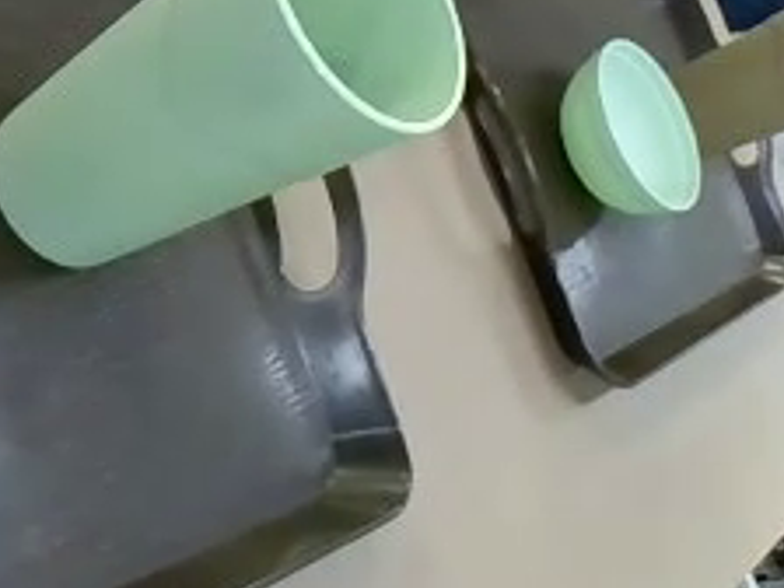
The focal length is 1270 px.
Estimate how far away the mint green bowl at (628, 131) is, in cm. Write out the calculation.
True size ≈ 11.2 cm
Opposite edges: (590, 59), (667, 213)
Apparent size = √((667 - 590)² + (213 - 59)²) = 172 px
Depth = focal length · true size / apparent size = 1270 · 11.2 / 172 = 82.7 cm
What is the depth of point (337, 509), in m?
0.534
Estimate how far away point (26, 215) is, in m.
0.442
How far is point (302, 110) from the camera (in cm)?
35.9
